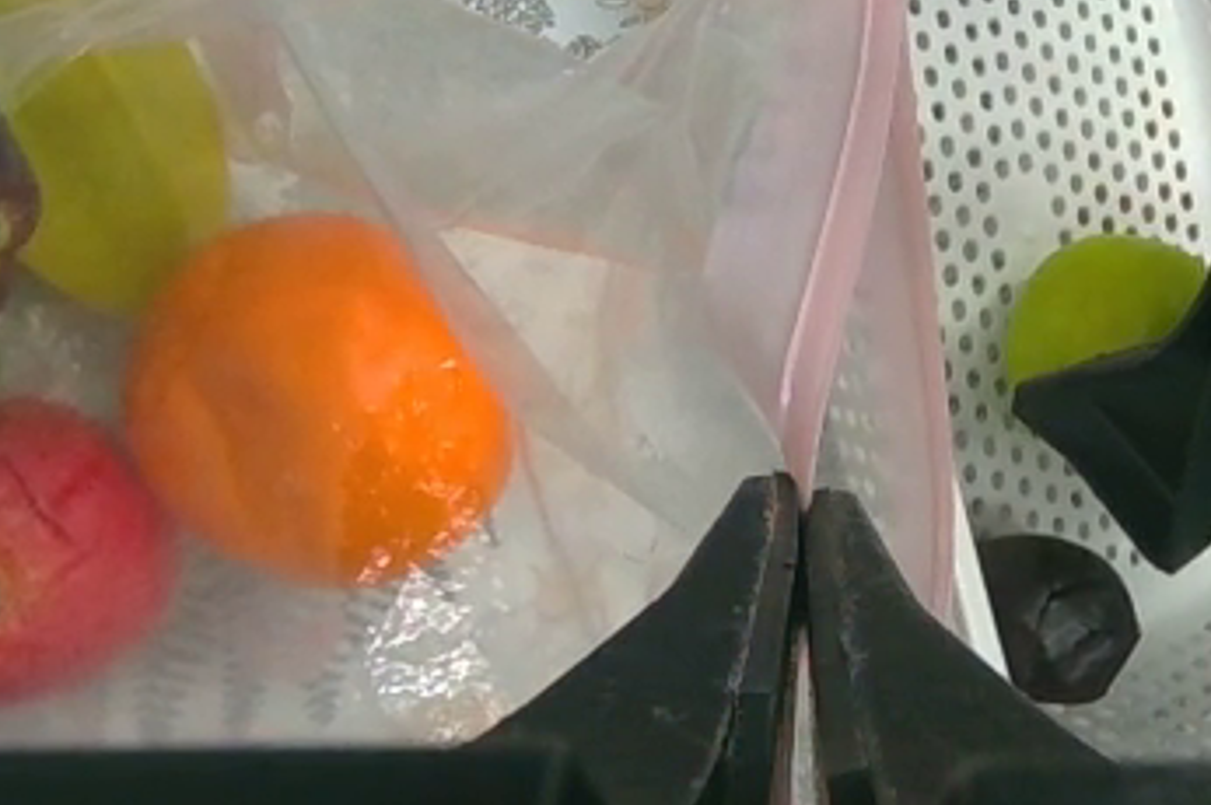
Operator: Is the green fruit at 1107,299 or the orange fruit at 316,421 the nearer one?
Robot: the orange fruit
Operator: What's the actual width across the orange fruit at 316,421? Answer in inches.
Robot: ~2.7 inches
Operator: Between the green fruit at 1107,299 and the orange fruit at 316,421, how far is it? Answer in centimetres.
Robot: ~24.6 centimetres
